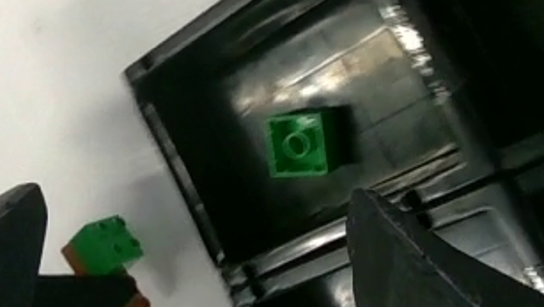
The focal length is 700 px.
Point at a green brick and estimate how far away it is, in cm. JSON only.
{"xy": [103, 244], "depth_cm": 41.5}
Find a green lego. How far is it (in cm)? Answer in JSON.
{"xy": [303, 141], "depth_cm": 36.9}
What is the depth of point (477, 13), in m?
0.333
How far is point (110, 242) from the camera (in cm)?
41.8
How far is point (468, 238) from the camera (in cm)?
27.0
